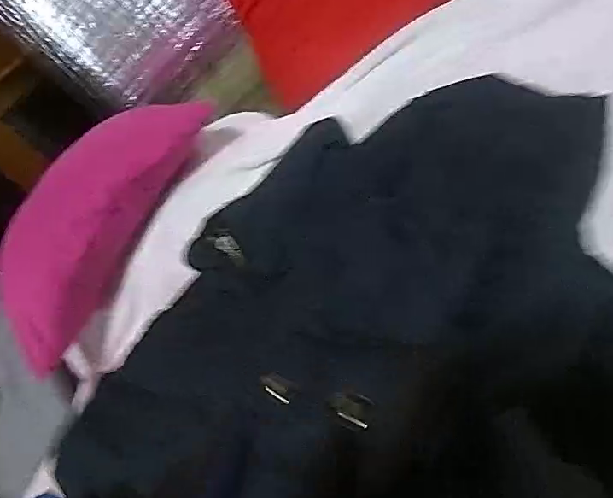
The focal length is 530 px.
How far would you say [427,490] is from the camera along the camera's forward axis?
15.8 centimetres

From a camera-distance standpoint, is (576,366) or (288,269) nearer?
(576,366)

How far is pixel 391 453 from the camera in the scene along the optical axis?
175 mm

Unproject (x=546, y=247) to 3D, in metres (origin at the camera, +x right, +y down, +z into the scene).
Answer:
(0.095, -0.001, 0.193)

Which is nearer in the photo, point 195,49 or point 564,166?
point 564,166

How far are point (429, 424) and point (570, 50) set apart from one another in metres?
0.257

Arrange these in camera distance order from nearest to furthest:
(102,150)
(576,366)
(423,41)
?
1. (576,366)
2. (423,41)
3. (102,150)

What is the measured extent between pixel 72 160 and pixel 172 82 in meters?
0.414

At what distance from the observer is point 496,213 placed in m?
0.220

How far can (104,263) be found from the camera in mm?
620

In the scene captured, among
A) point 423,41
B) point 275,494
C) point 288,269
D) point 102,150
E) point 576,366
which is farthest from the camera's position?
point 102,150

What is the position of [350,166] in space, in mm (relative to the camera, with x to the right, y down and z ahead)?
(29, -54, 343)

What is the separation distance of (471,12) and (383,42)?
0.138 metres

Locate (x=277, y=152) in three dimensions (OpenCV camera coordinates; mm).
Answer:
(-34, -111, 602)

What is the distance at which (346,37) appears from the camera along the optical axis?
25.49 inches

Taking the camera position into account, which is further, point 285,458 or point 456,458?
point 285,458

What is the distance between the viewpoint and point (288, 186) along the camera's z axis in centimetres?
39.5

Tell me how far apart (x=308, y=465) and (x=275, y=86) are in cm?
62.1

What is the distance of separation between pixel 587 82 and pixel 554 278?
0.148 m

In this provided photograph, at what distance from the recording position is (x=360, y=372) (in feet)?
0.701

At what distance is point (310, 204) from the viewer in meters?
0.358

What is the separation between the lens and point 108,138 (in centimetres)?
61.1

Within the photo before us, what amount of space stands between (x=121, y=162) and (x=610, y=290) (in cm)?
53.6
